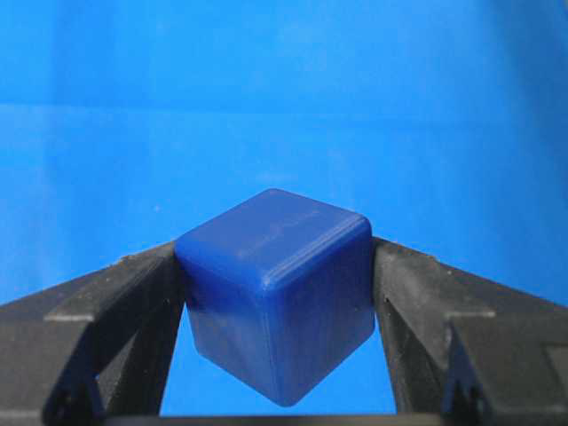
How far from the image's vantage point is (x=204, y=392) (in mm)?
394

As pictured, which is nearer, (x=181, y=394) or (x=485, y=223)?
(x=181, y=394)

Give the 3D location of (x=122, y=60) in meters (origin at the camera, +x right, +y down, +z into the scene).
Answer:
(-0.138, -0.140, 0.503)

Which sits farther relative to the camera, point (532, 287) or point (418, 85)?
point (418, 85)

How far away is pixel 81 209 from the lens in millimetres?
442

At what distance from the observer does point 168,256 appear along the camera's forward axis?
0.133 metres

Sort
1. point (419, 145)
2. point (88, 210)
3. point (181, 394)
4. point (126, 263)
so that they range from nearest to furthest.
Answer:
point (126, 263), point (181, 394), point (88, 210), point (419, 145)

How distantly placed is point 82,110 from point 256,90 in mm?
146

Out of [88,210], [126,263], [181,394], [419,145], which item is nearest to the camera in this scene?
[126,263]

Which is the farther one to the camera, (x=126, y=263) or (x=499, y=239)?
(x=499, y=239)

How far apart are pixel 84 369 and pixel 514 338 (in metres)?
0.065

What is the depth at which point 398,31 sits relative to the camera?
1.793ft

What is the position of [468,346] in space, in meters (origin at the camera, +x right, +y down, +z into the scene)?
(0.027, 0.018, 0.083)

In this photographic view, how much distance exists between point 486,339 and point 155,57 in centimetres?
47.5

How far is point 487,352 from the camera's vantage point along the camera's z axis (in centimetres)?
8.1

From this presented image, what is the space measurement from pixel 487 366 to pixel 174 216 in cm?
38.5

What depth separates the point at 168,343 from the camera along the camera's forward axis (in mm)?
132

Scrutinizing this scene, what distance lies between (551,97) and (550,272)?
0.573ft

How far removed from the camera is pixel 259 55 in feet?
1.706

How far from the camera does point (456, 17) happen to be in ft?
1.840

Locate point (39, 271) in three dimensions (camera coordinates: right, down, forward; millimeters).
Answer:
(-175, 36, 419)

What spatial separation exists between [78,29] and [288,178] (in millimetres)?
235

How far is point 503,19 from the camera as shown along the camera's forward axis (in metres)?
0.565
